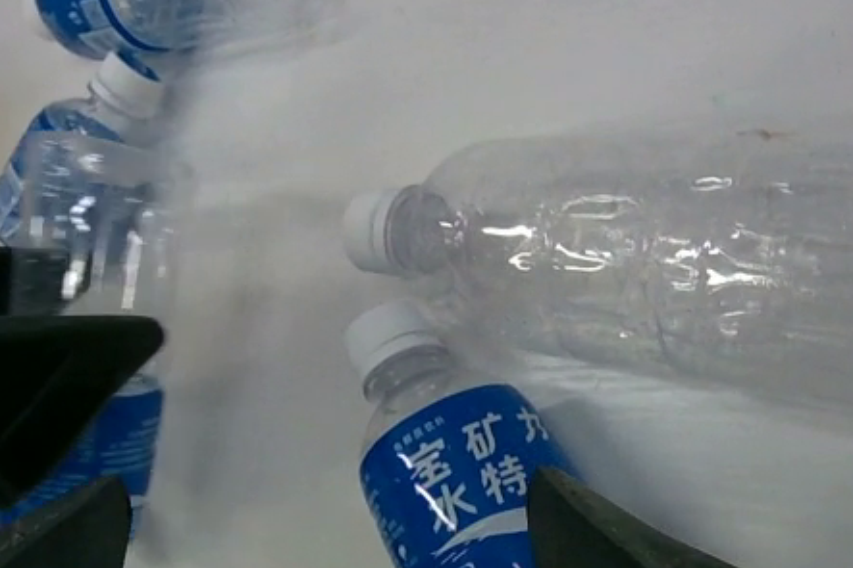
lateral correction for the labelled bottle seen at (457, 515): right
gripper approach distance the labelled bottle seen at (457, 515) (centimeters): 2.7
